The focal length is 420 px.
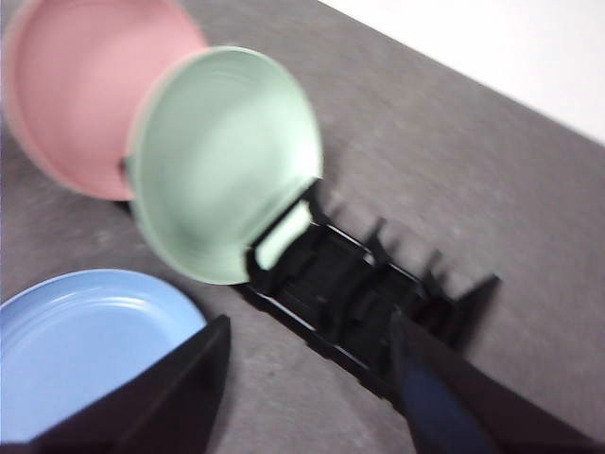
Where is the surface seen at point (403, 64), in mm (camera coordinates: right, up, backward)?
(141, 243, -646)

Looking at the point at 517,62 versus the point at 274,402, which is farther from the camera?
the point at 517,62

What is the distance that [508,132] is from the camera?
0.585m

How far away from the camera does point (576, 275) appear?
462mm

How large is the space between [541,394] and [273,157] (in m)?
0.329

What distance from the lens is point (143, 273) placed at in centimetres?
37.4

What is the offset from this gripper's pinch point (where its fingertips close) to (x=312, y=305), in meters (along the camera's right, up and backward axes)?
(0.001, -0.044, -0.269)

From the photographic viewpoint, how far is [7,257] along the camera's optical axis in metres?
0.394

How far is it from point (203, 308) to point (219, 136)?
0.513 feet

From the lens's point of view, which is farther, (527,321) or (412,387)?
(527,321)

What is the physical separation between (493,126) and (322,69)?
0.252m

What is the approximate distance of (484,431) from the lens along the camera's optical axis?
0.224 ft

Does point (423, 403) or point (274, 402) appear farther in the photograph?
point (274, 402)

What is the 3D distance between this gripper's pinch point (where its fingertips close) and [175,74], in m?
0.253

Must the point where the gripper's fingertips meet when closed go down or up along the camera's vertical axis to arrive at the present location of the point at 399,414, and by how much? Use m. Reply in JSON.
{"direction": "down", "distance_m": 0.129}

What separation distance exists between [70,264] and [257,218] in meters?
0.178

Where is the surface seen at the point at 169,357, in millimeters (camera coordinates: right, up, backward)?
(-31, -29, -95)

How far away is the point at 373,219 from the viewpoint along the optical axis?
0.472 m

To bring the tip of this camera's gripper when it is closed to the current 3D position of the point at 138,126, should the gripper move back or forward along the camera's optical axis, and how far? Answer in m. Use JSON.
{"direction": "forward", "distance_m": 0.174}

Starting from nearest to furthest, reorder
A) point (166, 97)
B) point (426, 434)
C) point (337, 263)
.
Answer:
point (426, 434) → point (166, 97) → point (337, 263)

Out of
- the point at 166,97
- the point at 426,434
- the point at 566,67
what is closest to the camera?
the point at 426,434

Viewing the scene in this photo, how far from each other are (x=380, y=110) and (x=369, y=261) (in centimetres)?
25.1

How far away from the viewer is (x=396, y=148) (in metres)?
0.542

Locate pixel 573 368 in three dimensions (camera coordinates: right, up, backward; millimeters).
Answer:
(247, -134, -401)

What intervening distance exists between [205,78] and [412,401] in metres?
0.307

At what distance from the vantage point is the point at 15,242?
0.403m

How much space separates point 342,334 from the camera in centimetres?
37.1
